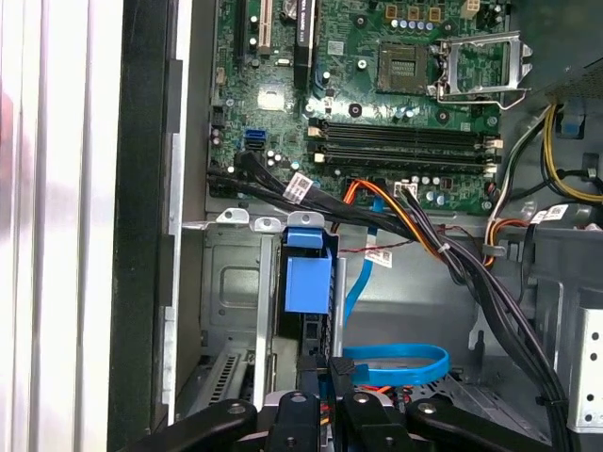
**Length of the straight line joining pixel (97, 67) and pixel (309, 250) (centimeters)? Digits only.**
28

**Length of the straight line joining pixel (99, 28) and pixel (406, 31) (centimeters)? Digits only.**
27

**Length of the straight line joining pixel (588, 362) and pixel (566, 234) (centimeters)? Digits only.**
9

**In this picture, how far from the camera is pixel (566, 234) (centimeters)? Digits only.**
23

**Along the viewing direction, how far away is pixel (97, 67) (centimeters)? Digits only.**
33

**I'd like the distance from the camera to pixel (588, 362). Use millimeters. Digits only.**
178

